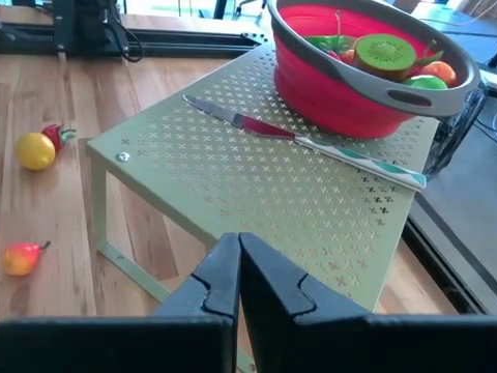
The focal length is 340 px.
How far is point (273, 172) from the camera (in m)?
0.275
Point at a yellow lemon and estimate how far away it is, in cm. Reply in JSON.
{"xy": [34, 148], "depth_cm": 39.1}
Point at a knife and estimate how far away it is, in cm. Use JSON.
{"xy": [409, 179], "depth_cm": 29.1}
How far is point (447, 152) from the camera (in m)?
1.762
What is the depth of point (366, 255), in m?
0.237
